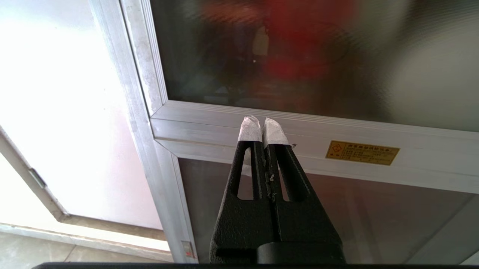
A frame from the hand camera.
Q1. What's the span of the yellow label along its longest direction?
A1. 9.0 centimetres

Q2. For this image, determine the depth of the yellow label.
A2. 32.2 centimetres

